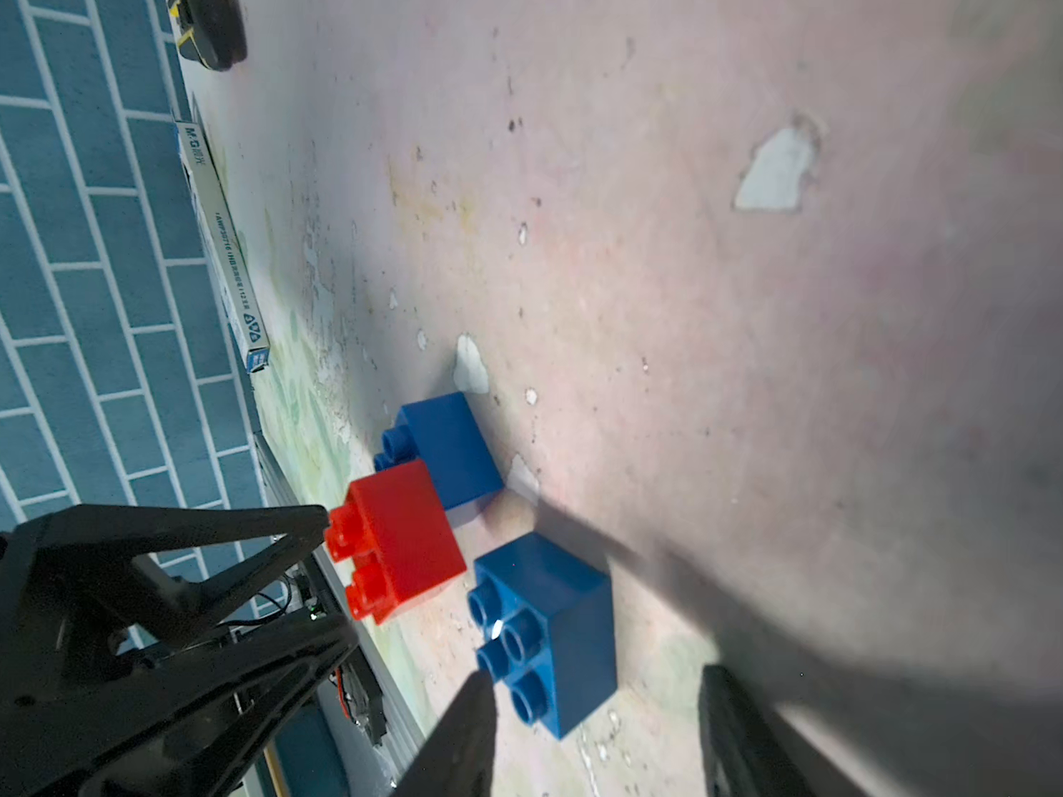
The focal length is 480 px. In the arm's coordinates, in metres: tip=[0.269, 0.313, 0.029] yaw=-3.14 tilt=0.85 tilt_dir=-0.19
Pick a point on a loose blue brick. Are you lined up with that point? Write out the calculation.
Loose blue brick: pixel (546, 630)
Spot straight below the gripper: (645, 635)
Gap right in the picture ~ -0.010 m
Gap up in the picture ~ 0.006 m
Picture right, in the arm's axes = (cos(yaw), sin(yaw)) = (cos(-3.14), sin(-3.14)) = (-1.000, -0.002)
Picture up, in the arm's axes = (-sin(yaw), cos(yaw)) = (0.002, -1.000)
Move = gap right * picture right + gap up * picture up = -0.010 * (-1.000, -0.002) + 0.006 * (0.002, -1.000) = (0.010, -0.006) m
New position = tip + move = (0.269, 0.313) + (0.010, -0.006) = (0.279, 0.307) m
Length of the move = sqrt(0.010**2 + (-0.006)**2) = 0.012 m
Lined up (within 0.02 m)? 0.012 < 0.02, so yes
